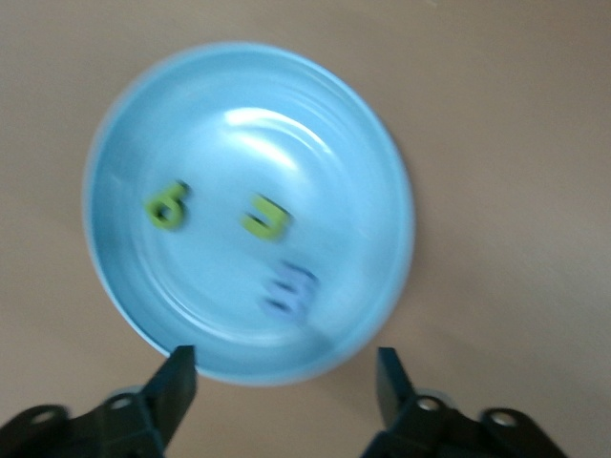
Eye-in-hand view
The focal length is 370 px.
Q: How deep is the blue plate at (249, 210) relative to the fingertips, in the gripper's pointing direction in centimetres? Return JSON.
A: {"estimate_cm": 7.6}
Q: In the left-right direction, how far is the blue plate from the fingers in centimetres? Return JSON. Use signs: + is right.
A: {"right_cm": -2.7}
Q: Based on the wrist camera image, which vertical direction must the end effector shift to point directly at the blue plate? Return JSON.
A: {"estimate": "up"}
